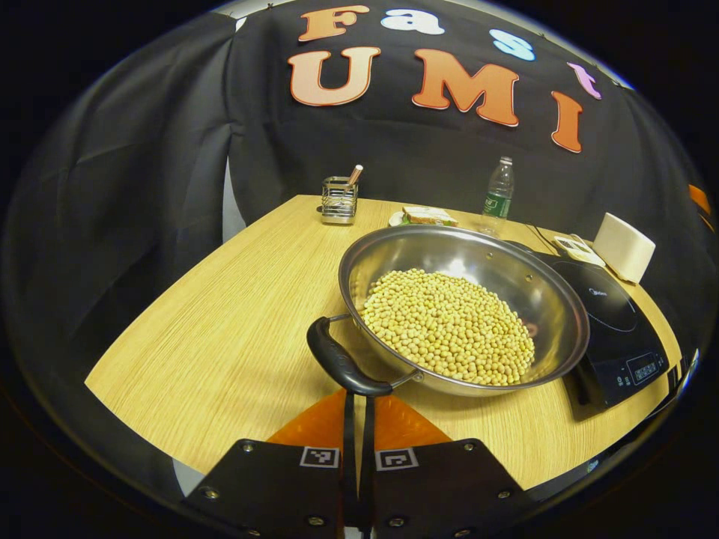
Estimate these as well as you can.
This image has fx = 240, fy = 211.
Q: Is the wooden table @ (229, 329) less than 36 cm out from the lens?
A: yes
Q: Is the point at (486, 350) less than 30 cm out from the lens?
A: yes
Q: Is the point at (329, 163) less than 200 cm out from the lens?
A: yes
Q: Is the steel pot @ (536, 288) less than 40 cm out from the lens?
A: yes
Q: Is the point at (230, 354) less than 10 cm out from the lens?
A: no
